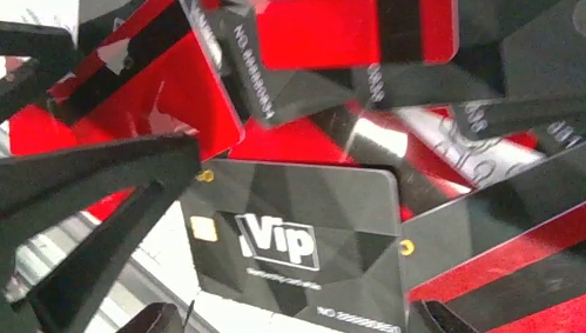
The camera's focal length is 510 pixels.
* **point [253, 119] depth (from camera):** 151 mm
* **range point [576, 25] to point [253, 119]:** 87 mm
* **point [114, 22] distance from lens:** 173 mm
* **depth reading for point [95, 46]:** 182 mm
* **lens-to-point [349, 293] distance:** 151 mm
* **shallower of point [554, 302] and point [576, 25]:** point [576, 25]
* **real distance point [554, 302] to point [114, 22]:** 157 mm
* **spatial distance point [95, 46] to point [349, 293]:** 124 mm
